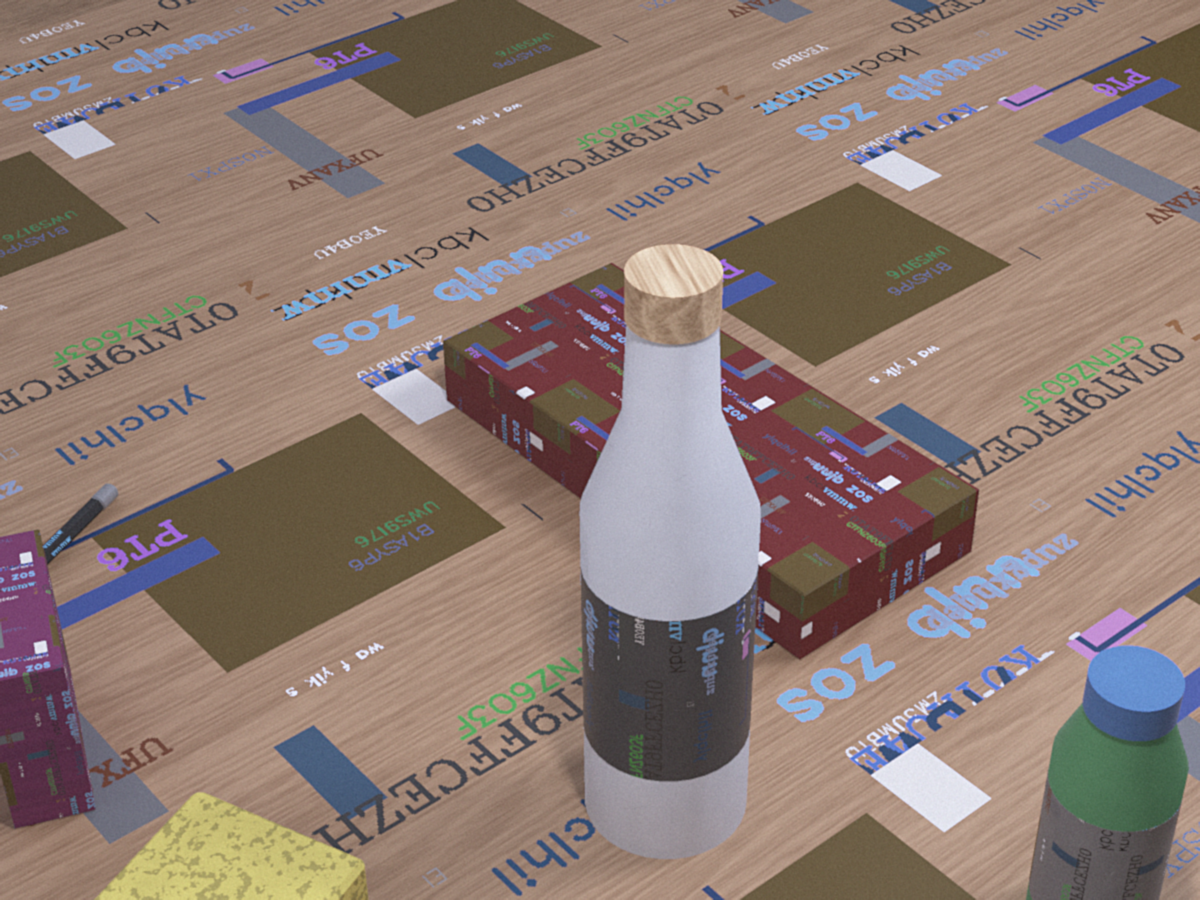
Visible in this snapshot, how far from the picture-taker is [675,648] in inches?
26.93

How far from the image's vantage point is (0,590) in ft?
2.475

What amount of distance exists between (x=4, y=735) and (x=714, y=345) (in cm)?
29.5

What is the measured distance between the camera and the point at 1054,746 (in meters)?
0.676

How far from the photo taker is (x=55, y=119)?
1195 millimetres

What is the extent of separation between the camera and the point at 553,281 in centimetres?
105.3

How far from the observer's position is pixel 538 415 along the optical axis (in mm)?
910

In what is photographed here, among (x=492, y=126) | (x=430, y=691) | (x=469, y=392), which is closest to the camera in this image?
(x=430, y=691)

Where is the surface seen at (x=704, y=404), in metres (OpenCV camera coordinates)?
(0.033, -0.014, 0.646)

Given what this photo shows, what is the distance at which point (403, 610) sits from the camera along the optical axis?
2.804 ft

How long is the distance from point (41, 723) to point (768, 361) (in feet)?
1.197

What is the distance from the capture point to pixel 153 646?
0.838 metres

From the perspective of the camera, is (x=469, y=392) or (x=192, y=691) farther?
(x=469, y=392)

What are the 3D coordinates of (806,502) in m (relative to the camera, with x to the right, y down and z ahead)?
(0.085, 0.022, 0.852)

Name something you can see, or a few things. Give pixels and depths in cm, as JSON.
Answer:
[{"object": "box", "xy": [790, 438], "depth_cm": 88.7}]

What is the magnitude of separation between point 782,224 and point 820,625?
32.9cm

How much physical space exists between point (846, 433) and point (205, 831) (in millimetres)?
331

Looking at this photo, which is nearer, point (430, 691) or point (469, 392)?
point (430, 691)
